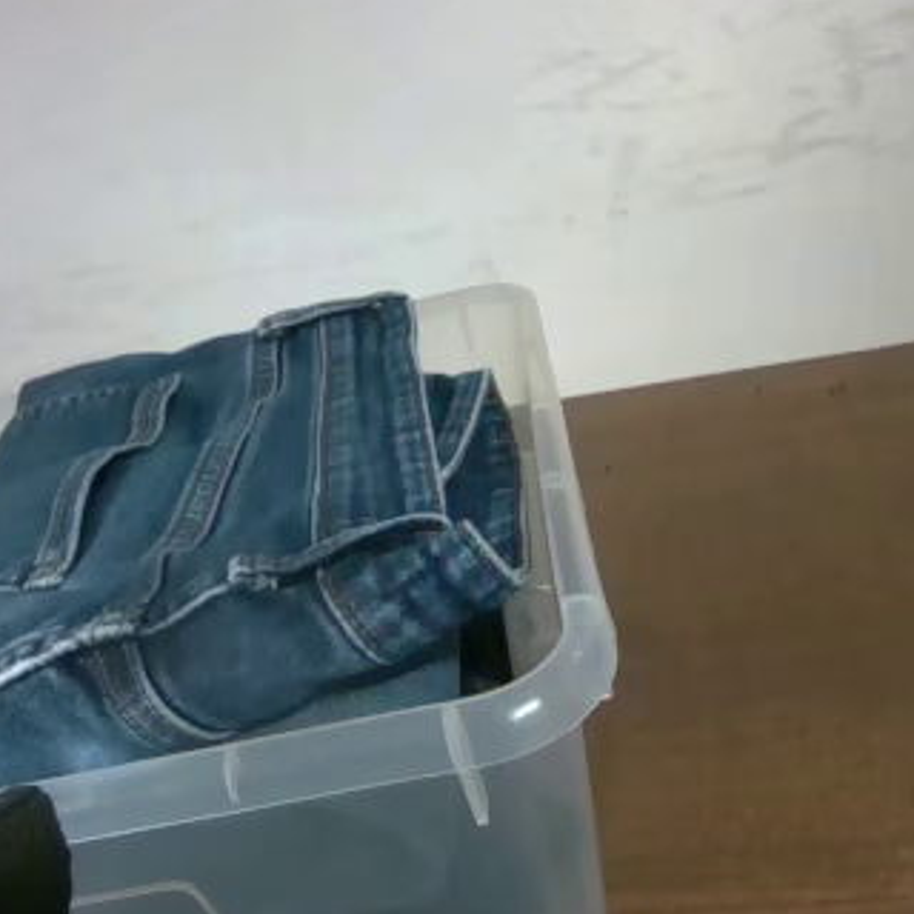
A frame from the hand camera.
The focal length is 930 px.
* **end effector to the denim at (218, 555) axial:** 0.152 m
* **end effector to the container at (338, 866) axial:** 0.092 m
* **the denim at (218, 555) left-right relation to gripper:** Left
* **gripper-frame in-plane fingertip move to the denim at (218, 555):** Left by 0.080 m, down by 0.049 m
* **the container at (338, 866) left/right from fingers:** Left by 0.041 m
